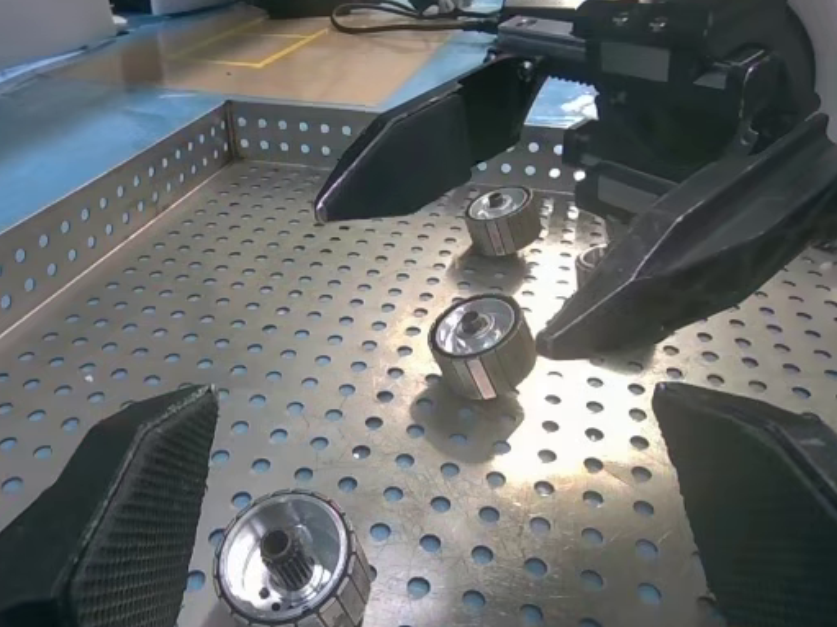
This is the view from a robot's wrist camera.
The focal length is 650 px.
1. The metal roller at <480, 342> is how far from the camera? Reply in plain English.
The metal roller at <480, 342> lies at roughly 23 cm from the camera.
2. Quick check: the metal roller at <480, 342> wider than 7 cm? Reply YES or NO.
NO
